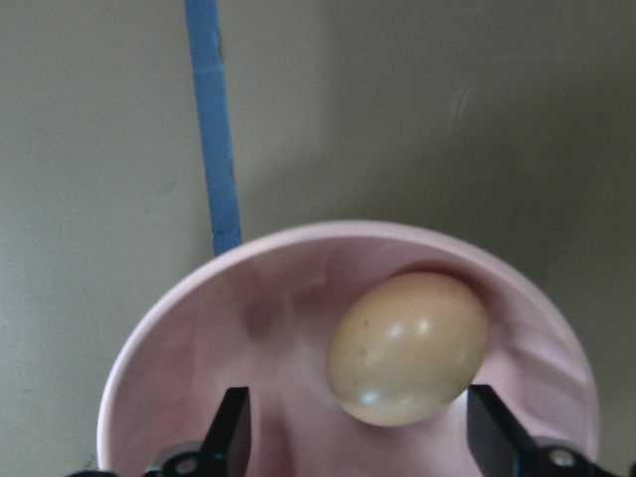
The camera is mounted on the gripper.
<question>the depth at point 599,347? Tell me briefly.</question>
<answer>Close to 18.1 centimetres.</answer>
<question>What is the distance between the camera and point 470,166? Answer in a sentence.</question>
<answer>That's 16.1 centimetres.</answer>
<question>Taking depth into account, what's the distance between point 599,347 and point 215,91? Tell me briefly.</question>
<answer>roughly 17.4 centimetres</answer>
